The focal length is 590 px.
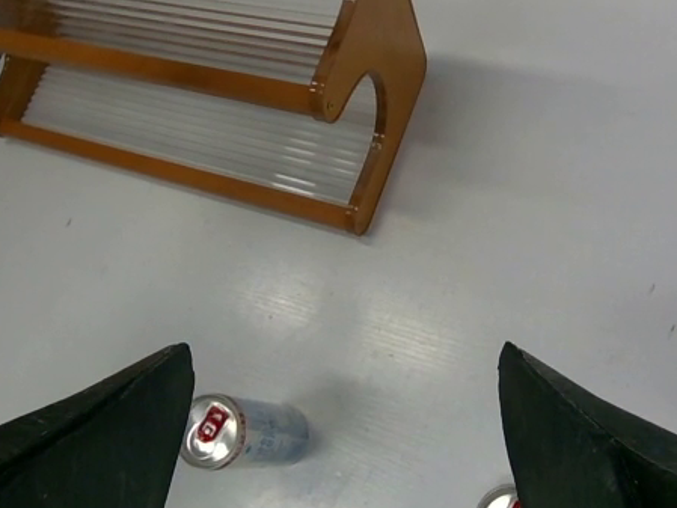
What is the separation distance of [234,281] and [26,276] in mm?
262

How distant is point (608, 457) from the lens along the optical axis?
7.7 centimetres

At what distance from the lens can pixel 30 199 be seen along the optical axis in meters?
0.704

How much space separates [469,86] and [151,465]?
522mm

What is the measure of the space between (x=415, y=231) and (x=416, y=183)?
4.8 cm

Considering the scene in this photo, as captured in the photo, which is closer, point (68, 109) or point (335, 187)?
point (335, 187)

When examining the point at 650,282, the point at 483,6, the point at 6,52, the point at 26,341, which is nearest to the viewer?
the point at 650,282

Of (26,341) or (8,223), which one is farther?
(8,223)

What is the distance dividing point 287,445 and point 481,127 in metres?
0.335

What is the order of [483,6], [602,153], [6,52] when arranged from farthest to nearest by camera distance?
[483,6] → [6,52] → [602,153]

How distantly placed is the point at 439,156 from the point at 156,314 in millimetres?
322

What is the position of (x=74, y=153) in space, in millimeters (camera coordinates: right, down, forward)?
(-296, -113, 681)

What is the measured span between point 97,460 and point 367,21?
40.8cm

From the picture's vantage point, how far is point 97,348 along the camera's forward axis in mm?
614

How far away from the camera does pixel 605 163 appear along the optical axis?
509 millimetres

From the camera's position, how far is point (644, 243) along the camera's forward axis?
478 millimetres

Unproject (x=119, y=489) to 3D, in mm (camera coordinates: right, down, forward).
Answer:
(-39, 43, 106)

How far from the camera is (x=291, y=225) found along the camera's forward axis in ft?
1.923

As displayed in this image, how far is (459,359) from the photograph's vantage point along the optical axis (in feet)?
1.629

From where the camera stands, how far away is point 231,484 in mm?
525

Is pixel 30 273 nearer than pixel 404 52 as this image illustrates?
No

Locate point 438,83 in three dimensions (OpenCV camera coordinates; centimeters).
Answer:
(9.8, -16.6, 58.4)

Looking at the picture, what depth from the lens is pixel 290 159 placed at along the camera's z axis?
606 mm
